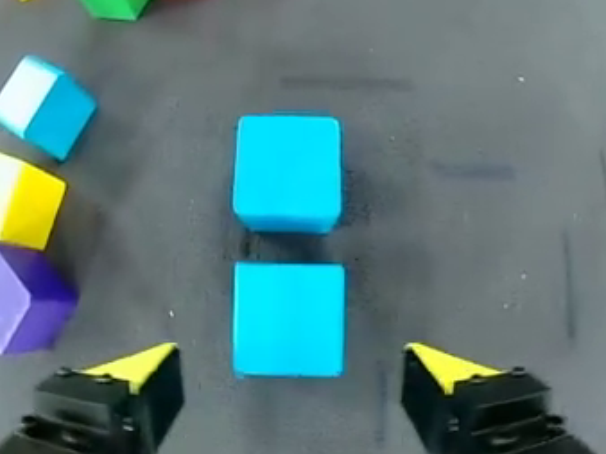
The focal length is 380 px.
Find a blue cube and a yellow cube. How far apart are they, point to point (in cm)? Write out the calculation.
Blue cube: at (287, 304), depth ≈ 9.8 cm
Yellow cube: at (13, 200), depth ≈ 10.7 cm
Offset across the image ≈ 10.4 cm
Depth offset = 10.7 - 9.8 = 0.9 cm
Straight-line distance = √(offset across the image² + depth offset²) = √(10.4² + 0.9²) = 10.4 cm
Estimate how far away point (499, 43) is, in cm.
15.0
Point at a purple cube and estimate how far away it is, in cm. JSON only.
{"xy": [17, 298], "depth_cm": 9.7}
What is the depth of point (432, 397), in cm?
7.9
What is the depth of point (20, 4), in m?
0.163
